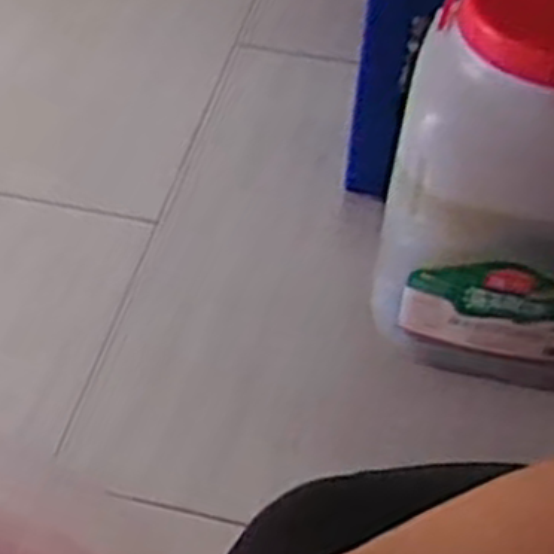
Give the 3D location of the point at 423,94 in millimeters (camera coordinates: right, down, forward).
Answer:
(105, -130, 822)

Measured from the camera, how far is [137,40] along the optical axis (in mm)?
1332

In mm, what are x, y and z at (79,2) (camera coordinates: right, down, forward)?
(-231, -320, 1321)

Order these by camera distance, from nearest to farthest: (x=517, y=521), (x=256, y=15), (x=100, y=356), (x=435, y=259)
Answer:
1. (x=517, y=521)
2. (x=435, y=259)
3. (x=100, y=356)
4. (x=256, y=15)

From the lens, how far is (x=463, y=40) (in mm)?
796

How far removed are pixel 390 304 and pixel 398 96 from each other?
0.214 m

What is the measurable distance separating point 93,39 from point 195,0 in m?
0.128

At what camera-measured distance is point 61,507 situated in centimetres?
81.0

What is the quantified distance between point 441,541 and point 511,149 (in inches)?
18.02

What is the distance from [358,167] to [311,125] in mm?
70

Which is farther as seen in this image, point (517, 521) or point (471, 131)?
point (471, 131)

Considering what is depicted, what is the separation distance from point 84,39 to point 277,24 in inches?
9.19

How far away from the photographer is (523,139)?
2.595ft

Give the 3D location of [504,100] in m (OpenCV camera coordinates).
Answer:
(0.154, -0.119, 0.785)

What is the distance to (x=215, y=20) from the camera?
1309 millimetres

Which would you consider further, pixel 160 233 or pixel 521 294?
pixel 160 233

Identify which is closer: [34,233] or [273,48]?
[34,233]

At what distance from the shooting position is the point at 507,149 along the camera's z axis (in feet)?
2.614

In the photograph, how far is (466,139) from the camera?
0.803 metres

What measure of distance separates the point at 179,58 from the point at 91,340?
473 mm

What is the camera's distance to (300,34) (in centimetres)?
126.0

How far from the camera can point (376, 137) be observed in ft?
3.475

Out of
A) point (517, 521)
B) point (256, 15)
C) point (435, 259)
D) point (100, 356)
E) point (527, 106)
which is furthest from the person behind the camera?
point (256, 15)
